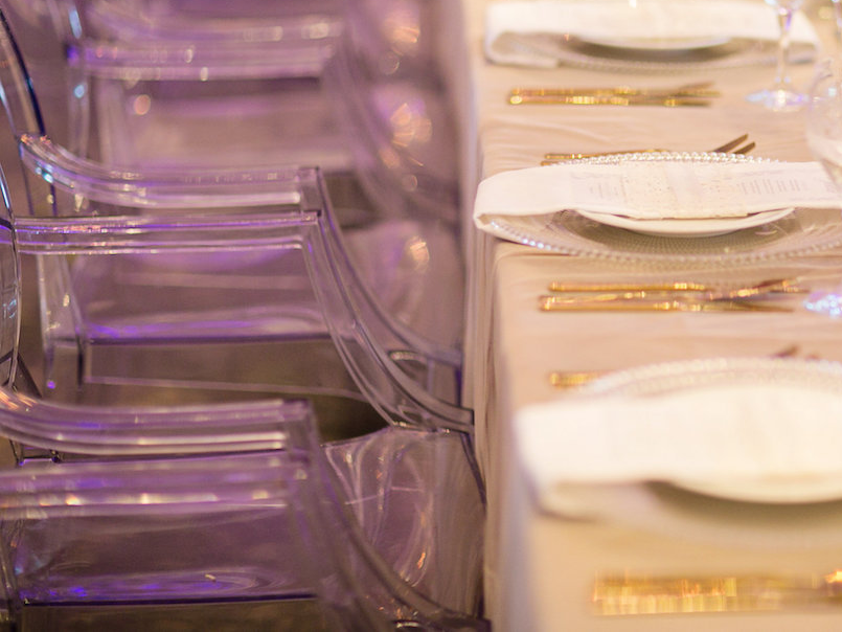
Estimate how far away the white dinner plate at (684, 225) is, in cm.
274.9
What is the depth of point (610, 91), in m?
3.14
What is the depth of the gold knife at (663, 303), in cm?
265.6
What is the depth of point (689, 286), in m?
2.69
